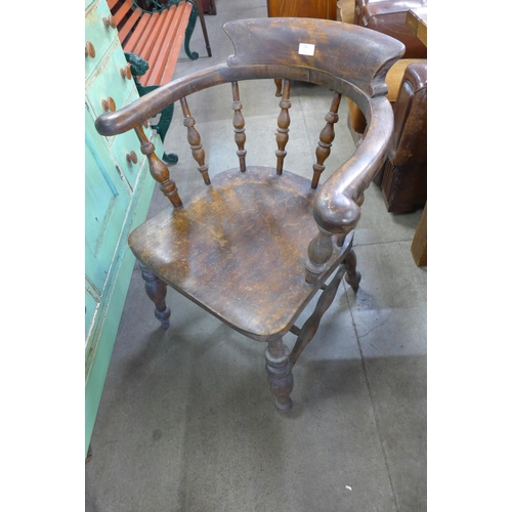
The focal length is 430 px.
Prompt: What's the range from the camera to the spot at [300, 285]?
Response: 88 cm

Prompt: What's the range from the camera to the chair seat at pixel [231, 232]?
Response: 100 cm

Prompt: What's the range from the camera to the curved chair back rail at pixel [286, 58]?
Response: 93 cm

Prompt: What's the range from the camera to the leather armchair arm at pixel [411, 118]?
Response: 119 cm

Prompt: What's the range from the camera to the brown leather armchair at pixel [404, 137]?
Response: 125 cm

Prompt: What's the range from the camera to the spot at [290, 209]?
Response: 102 cm

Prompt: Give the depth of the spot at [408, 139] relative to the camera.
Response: 125 cm

